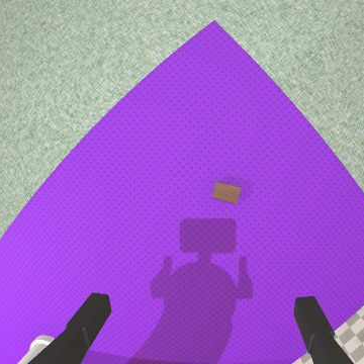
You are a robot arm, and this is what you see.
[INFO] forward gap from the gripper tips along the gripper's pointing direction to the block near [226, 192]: 0.28 meters.
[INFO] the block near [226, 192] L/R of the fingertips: Right.
